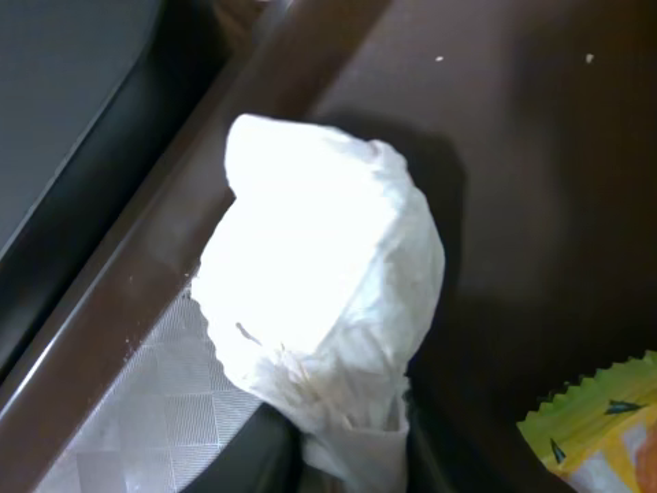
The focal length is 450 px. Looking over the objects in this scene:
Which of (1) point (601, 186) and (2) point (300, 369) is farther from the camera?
(1) point (601, 186)

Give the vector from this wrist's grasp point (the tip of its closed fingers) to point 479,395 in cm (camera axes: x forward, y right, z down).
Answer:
(0.1, 3.1, -0.1)

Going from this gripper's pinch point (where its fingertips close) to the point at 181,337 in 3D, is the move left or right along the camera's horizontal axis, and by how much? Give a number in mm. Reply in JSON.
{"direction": "left", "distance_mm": 37}

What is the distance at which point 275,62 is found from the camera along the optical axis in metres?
0.10

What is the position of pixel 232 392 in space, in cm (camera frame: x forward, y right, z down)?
(10.5, -2.3, 3.4)

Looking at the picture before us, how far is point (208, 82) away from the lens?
0.09 meters

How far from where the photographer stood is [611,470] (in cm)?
8.3

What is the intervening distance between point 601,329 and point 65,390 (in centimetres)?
12.2

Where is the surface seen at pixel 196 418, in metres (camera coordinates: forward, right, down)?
(0.106, -0.031, 0.041)

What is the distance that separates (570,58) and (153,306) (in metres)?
0.11

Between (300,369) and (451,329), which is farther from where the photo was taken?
(451,329)

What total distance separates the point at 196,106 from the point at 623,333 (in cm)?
10.1

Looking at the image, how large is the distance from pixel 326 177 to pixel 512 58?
0.05 meters

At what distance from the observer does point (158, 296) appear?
105 millimetres

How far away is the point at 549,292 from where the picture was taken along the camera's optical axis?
0.09m

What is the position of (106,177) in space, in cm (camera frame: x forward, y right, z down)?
(7.9, -3.9, -1.2)

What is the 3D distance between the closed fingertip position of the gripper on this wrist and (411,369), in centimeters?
1.8

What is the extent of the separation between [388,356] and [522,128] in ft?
0.19

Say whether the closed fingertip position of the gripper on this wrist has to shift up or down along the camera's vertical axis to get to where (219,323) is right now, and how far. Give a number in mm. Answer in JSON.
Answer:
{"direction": "up", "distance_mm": 21}

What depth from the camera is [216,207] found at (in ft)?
0.33

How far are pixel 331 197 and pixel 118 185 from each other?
0.04 m

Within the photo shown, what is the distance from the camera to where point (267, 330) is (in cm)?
7.2

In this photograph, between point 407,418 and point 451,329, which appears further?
point 451,329

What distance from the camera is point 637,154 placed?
90 millimetres

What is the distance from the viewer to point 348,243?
0.228 ft
